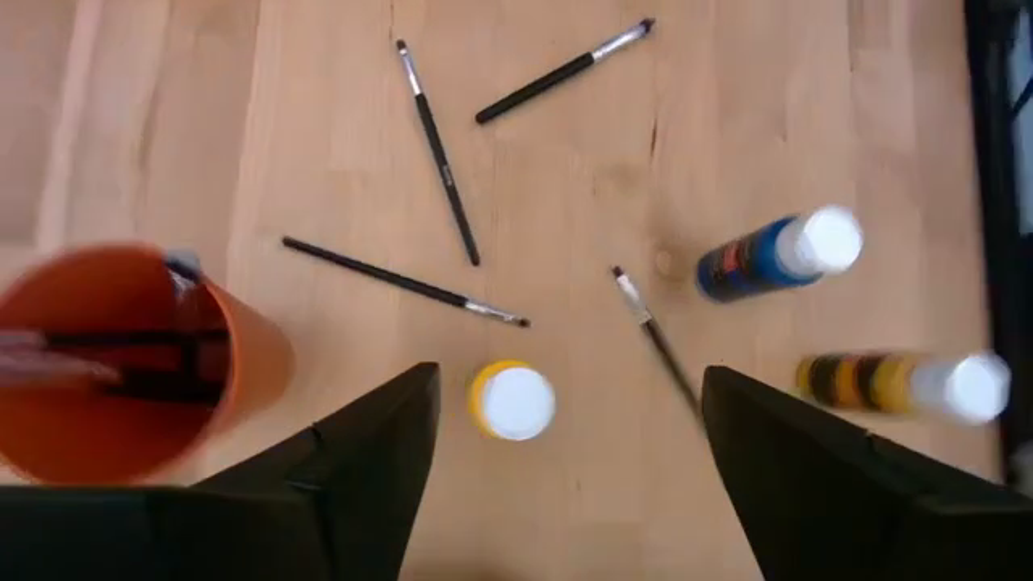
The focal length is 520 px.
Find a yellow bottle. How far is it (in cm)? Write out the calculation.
Position in the image: (515, 401)
Edges: (512, 360), (512, 441)
Size in the image = 441 - 360 = 81 px
Physical size ~ 2.9 cm
Depth = focal length * physical size / size in the image = 520 * 2.9 / 81 = 18.6 cm
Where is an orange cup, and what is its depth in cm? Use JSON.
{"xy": [120, 363], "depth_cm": 20.0}
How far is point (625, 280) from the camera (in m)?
0.31
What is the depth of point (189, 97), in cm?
28.8
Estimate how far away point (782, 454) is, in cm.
7.9
